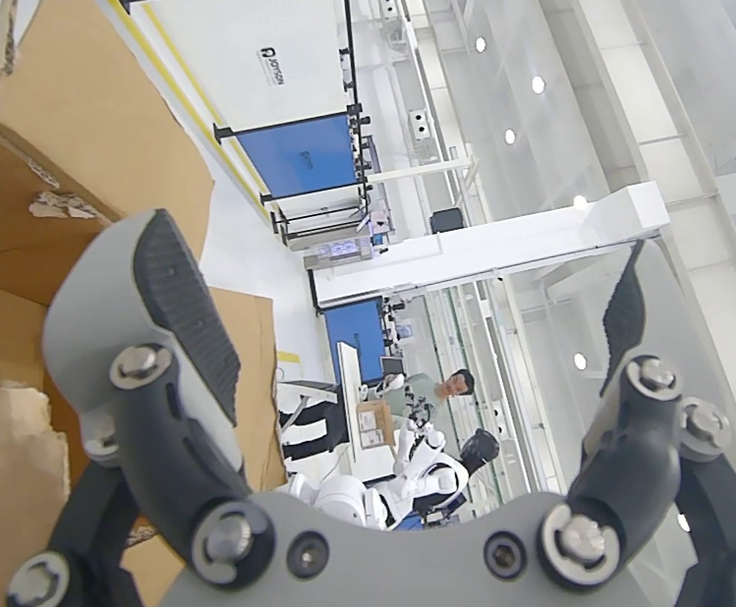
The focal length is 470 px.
depth diff the spot at 325,193 - the spot at 30,302 (m): 4.13
the spot at 235,70 distance from lens (m): 2.83
the spot at 415,472/the spot at 549,150 farther from lens: spot at 549,150
